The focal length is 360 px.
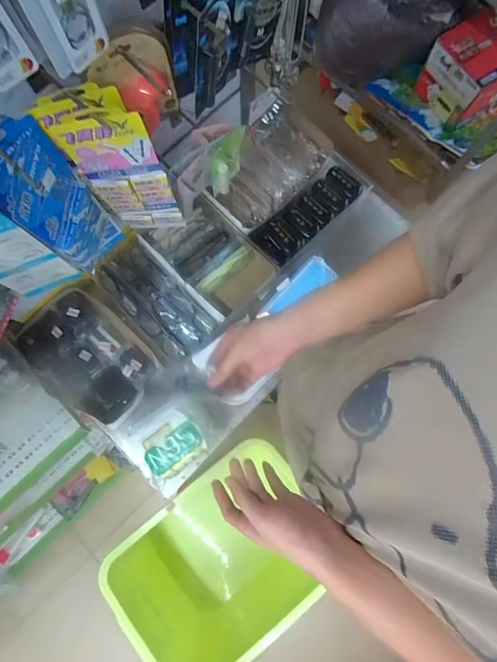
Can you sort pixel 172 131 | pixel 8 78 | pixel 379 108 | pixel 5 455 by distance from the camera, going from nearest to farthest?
pixel 8 78
pixel 172 131
pixel 5 455
pixel 379 108

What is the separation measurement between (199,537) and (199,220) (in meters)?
0.949

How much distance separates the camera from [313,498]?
20.06 inches

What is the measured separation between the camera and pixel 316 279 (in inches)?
29.33

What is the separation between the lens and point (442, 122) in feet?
4.836

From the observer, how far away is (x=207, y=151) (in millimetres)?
601

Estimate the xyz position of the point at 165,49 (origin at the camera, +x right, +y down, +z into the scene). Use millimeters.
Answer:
(-100, -338, 438)

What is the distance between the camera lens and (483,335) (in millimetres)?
233

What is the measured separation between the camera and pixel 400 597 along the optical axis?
1.129 ft

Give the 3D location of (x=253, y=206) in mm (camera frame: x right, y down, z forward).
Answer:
(11, -276, 806)

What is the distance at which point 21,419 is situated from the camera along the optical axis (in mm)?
742

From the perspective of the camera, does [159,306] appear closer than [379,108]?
Yes

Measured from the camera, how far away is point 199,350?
0.753 meters

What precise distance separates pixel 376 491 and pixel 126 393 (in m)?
0.565

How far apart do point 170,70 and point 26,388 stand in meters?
0.635

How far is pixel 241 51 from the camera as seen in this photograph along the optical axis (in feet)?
1.673

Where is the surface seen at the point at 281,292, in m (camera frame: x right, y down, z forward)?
(0.068, -0.078, 0.744)

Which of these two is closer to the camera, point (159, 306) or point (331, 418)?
point (331, 418)

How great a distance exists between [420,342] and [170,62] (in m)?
0.451

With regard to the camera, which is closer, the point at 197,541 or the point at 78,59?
the point at 78,59

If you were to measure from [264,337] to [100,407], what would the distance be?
44.1 centimetres

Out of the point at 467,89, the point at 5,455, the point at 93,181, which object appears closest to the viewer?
the point at 93,181

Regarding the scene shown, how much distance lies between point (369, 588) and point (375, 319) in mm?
290
